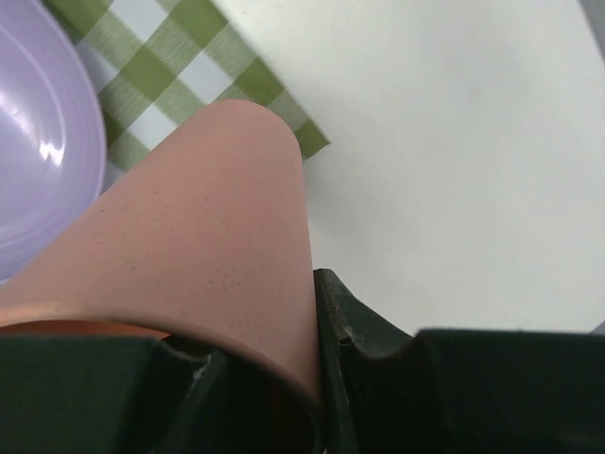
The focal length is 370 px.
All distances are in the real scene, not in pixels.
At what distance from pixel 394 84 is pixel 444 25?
5.1 cm

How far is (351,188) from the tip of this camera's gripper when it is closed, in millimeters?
147

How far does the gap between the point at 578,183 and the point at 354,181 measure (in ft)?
0.68

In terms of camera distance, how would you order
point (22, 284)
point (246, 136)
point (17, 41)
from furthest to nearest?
1. point (17, 41)
2. point (246, 136)
3. point (22, 284)

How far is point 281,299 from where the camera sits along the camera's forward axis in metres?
0.08

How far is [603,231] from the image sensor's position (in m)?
0.35

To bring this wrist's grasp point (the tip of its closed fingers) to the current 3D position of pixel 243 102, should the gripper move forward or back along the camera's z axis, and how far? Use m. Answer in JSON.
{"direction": "forward", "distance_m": 0.028}

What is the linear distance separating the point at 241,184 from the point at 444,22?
22.2 cm

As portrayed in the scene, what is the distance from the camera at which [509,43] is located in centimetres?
26.4

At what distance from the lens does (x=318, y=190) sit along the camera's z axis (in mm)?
279

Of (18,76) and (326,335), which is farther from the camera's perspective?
(18,76)

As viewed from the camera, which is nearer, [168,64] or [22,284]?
[22,284]

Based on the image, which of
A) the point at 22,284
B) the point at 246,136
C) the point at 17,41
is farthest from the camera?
the point at 17,41

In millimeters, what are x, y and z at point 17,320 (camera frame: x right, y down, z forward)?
(-48, 16, 62)

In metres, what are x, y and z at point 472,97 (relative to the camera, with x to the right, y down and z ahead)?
(0.128, -0.094, 0.274)

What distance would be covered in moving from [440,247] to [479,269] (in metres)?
0.05

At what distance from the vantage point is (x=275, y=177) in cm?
12.7

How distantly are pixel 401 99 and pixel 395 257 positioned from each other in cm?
12.8

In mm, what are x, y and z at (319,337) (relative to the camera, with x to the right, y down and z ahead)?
(4, 23, 74)

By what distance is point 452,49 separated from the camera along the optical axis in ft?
0.85

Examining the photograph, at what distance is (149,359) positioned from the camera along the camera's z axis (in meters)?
0.03

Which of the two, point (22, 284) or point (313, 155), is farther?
point (313, 155)

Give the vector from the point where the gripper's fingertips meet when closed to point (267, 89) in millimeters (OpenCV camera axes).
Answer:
(-19, -105, 88)

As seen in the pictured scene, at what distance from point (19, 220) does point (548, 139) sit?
0.40 metres

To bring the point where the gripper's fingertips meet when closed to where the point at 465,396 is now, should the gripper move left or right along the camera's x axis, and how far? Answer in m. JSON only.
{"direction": "right", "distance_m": 0.016}

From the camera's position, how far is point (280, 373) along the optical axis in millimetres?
69

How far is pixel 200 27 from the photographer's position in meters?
0.22
